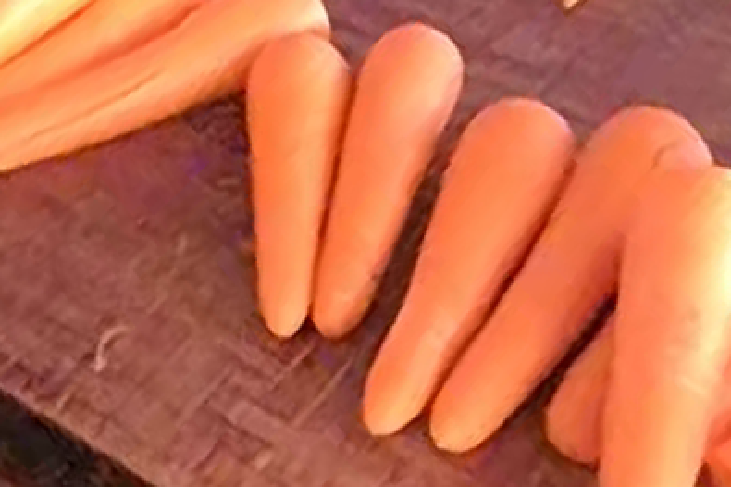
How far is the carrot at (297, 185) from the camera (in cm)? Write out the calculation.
Edges: (318, 35), (269, 330)
Actual span ≈ 14.3 cm
Span in the image = sqrt((318 - 269)^2 + (330 - 35)^2) = 299 px
Focal length ≈ 1330 px
Depth = focal length * actual span / span in the image = 1330 * 14.3 / 299 = 63.6 cm
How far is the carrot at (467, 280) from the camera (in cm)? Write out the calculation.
Edges: (544, 103), (369, 432)
Actual span ≈ 16.6 cm
Span in the image = sqrt((544 - 369)^2 + (432 - 103)^2) = 373 px
Depth = focal length * actual span / span in the image = 1330 * 16.6 / 373 = 59.2 cm
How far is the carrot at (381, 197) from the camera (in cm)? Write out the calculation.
Edges: (436, 28), (312, 322)
Actual span ≈ 15.5 cm
Span in the image = sqrt((436 - 312)^2 + (322 - 28)^2) = 319 px
Depth = focal length * actual span / span in the image = 1330 * 15.5 / 319 = 64.6 cm
